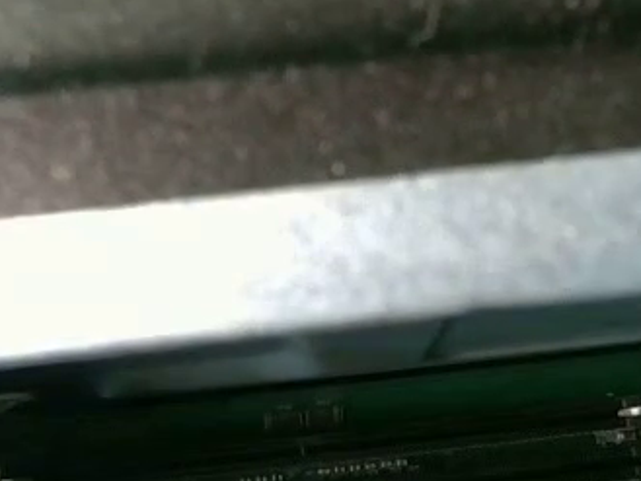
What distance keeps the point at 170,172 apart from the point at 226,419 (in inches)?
5.94

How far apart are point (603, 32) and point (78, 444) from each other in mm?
167

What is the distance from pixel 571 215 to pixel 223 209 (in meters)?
0.013

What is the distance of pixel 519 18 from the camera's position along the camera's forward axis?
0.028 m

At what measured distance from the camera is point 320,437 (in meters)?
0.170

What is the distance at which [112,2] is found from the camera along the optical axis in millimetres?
29

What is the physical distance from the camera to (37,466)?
0.172 meters

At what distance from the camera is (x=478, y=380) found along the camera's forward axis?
0.171 m

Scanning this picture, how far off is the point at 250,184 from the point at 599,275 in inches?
0.52

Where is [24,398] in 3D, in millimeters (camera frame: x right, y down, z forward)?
(-61, 33, 166)

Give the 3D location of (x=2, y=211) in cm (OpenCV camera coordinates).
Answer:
(-1.2, -0.1, 2.9)

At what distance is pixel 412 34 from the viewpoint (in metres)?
0.029

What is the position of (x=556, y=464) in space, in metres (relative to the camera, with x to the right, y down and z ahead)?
(0.051, 0.048, 0.163)

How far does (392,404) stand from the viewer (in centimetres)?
17.1

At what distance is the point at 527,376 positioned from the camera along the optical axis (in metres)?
0.170

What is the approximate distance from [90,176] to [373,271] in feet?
0.036

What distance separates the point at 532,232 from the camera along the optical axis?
0.091ft
